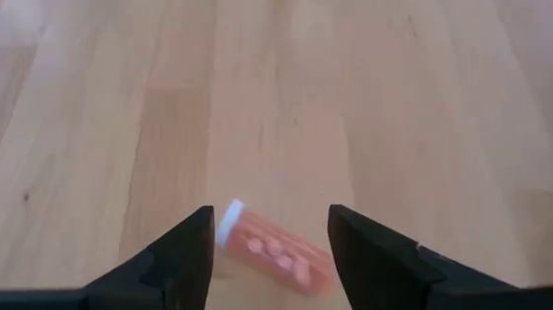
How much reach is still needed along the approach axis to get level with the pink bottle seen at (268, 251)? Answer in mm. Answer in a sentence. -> The gripper's remaining advance to be level with the pink bottle seen at (268, 251) is 60 mm.
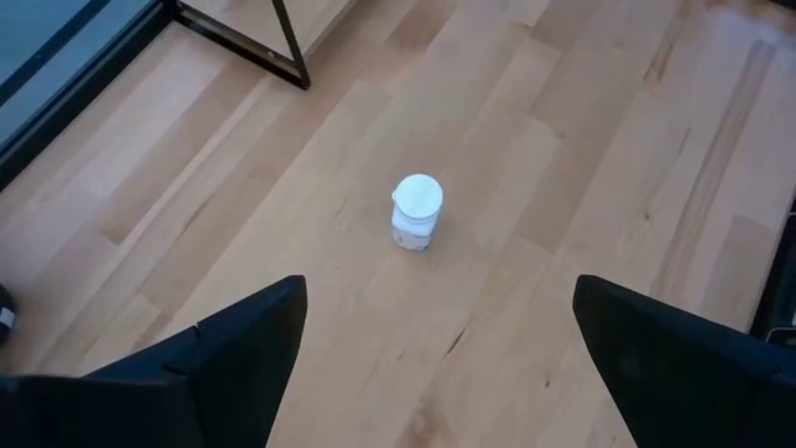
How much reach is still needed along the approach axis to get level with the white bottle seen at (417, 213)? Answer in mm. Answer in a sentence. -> The gripper's remaining advance to be level with the white bottle seen at (417, 213) is 213 mm.
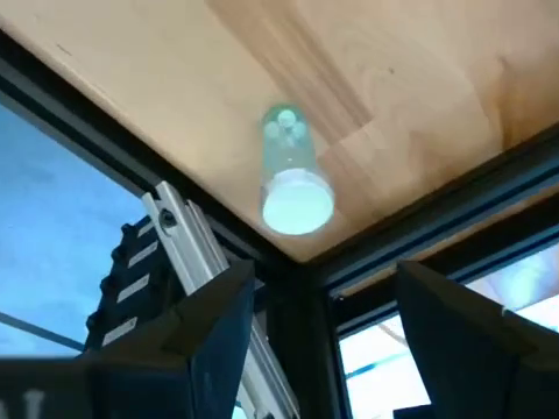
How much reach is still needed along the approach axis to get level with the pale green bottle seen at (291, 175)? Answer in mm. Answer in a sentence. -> The gripper's remaining advance to be level with the pale green bottle seen at (291, 175) is 27 mm.
